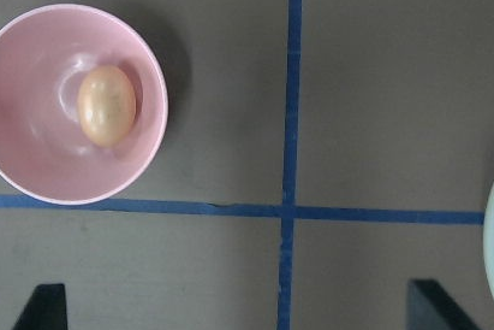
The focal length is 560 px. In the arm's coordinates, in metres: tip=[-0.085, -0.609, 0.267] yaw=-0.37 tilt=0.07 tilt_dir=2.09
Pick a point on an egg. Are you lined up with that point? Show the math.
Egg: at (107, 95)
Spot straight below the gripper: (226, 148)
Error right in the image ≈ -0.083 m
Error up in the image ≈ 0.044 m
Image right, in the arm's axes = (cos(yaw), sin(yaw)) = (cos(-0.37), sin(-0.37)) = (0.932, -0.362)
Image up, in the arm's axes = (-sin(yaw), cos(yaw)) = (0.362, 0.932)
Move = error right × image right + error up × image up = -0.083 × (0.932, -0.362) + 0.044 × (0.362, 0.932) = (-0.061, 0.071) m
Goal = tip + move = (-0.085, -0.609) + (-0.061, 0.071) = (-0.146, -0.538) m
Distance to move = √((-0.061)² + 0.071²) = 0.094 m
Lined up (within 0.02 m)? 0.094 ≥ 0.02, so no
